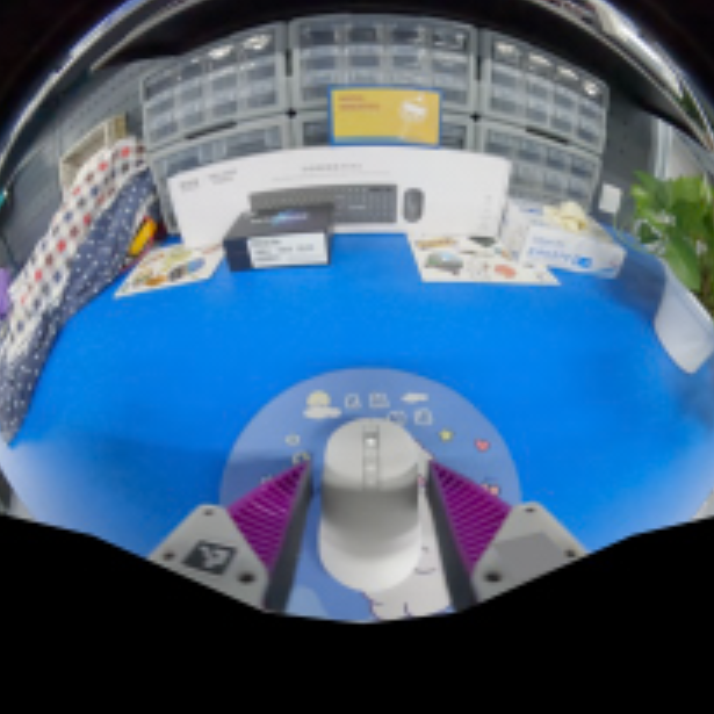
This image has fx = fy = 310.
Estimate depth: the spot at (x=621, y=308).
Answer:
0.322 meters
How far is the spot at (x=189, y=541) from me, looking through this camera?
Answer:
0.075 meters
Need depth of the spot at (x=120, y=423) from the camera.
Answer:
0.228 meters
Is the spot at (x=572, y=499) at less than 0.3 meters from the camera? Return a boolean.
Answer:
True
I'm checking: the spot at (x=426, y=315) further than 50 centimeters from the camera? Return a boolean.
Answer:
False
